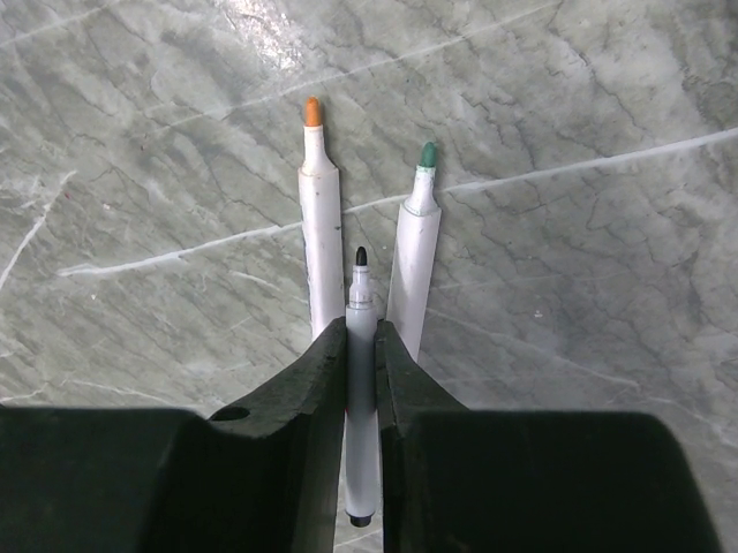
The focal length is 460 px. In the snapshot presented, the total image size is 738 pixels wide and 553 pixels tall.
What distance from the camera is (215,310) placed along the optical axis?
177mm

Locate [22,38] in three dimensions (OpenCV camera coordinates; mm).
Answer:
(-109, -72, 138)

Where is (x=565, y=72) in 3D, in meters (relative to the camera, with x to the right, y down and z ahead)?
(0.049, -0.053, 0.118)

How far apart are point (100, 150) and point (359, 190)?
0.089 metres

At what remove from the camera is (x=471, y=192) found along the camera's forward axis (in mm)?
138

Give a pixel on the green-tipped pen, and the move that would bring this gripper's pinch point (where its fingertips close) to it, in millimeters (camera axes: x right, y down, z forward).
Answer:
(413, 248), offset (16, -27, -7)

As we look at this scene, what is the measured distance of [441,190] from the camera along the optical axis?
0.455ft

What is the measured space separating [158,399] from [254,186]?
122 millimetres

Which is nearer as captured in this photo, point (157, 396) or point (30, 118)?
point (30, 118)

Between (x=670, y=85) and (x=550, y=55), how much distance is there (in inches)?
1.24

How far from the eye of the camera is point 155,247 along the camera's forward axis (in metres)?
0.167

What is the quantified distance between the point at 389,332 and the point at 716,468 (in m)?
0.147

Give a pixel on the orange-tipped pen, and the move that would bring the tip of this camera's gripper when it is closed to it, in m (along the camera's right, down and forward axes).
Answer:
(319, 207), offset (-0.012, -0.039, -0.012)

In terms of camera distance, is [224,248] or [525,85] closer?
[525,85]

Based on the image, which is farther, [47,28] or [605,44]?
[47,28]

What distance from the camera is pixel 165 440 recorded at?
0.033m

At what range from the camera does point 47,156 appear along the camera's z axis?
15.6 cm

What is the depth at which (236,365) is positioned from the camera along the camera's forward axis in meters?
0.189

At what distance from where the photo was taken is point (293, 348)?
17.9 cm
